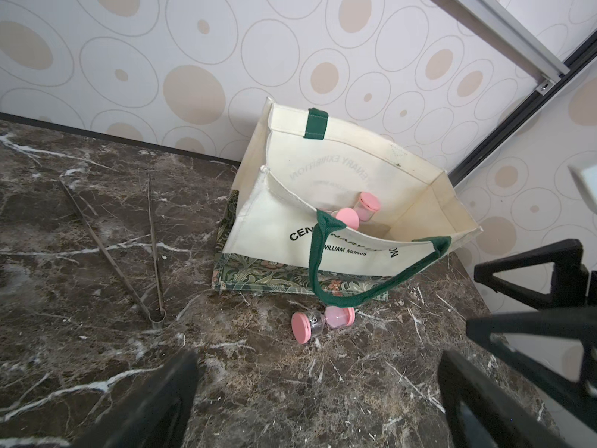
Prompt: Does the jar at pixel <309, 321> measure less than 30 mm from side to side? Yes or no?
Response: No

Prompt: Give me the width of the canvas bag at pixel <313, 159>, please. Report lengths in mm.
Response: Approx. 313 mm

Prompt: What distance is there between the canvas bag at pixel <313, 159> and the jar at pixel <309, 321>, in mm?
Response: Approx. 230 mm

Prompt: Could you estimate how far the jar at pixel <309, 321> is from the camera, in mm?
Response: Approx. 370 mm

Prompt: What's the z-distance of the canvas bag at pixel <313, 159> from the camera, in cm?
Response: Approx. 39.5 cm

